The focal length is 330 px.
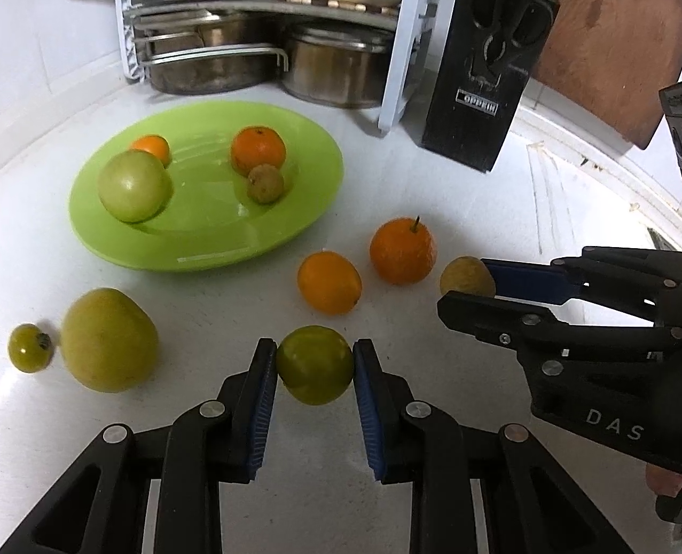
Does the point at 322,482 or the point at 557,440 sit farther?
the point at 557,440

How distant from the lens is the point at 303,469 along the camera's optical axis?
0.13m

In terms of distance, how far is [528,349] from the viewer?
3.91 inches

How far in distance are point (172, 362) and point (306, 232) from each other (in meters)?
0.12

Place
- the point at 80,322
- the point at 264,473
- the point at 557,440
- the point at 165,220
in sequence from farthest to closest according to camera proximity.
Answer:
the point at 165,220 → the point at 557,440 → the point at 264,473 → the point at 80,322

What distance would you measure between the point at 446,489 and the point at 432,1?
1.278 feet

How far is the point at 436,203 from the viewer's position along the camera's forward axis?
267 millimetres

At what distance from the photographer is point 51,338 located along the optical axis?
140mm

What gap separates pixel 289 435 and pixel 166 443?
0.279ft

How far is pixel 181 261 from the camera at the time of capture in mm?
169

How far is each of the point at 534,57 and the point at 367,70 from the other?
0.19 m

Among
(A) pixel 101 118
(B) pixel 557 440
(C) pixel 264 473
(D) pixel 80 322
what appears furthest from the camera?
(A) pixel 101 118

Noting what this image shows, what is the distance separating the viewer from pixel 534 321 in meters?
0.11

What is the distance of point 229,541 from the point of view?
10.5 cm

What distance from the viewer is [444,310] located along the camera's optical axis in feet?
0.48

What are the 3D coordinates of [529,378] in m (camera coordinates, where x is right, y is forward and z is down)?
(0.059, 0.088, 0.032)

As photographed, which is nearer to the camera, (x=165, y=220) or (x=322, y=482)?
(x=322, y=482)

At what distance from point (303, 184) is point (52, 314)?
199 millimetres

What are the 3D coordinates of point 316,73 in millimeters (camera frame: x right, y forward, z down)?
(-24, 322, -230)

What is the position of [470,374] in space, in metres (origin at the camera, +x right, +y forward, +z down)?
(0.076, 0.175, 0.057)

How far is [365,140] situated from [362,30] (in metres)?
0.14

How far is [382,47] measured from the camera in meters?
0.29

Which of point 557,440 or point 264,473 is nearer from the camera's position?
point 264,473
